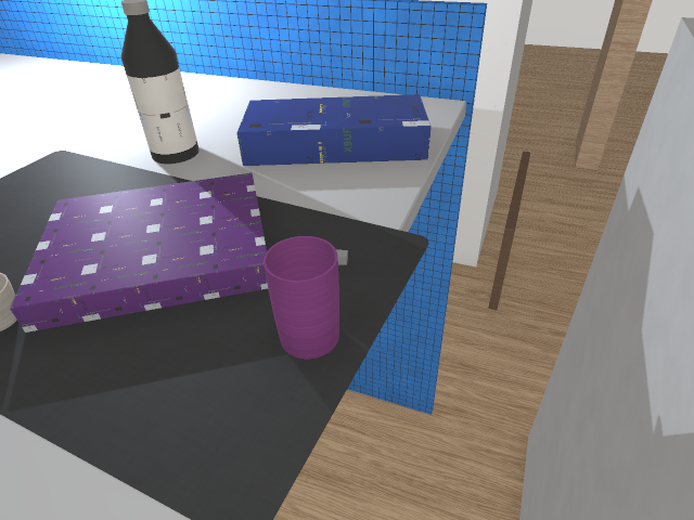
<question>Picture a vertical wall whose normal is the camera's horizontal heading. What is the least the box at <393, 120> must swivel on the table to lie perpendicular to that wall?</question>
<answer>Around 89 deg.</answer>
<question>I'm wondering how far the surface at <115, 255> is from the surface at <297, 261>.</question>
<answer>Around 7.7 inches.</answer>
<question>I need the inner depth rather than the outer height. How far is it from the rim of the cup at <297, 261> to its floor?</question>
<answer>Around 3.1 inches.</answer>
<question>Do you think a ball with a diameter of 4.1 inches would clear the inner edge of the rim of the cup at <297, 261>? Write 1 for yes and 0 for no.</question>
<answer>0</answer>
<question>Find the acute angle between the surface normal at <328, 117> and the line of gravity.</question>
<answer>Around 0 deg.</answer>
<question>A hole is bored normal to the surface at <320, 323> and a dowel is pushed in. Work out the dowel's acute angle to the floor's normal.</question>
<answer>Around 88 deg.</answer>
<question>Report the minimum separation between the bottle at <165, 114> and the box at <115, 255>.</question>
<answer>Around 4.7 inches.</answer>
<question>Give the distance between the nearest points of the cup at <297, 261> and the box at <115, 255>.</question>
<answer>Around 1.9 inches.</answer>
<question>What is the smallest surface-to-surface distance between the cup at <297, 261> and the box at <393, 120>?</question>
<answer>Around 11.5 inches.</answer>
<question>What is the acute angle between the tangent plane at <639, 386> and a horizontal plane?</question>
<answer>Around 90 deg.</answer>
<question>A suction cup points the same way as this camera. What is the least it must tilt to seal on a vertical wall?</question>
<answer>Around 39 deg.</answer>
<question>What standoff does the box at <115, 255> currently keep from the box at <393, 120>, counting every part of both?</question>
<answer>Around 3.1 inches.</answer>
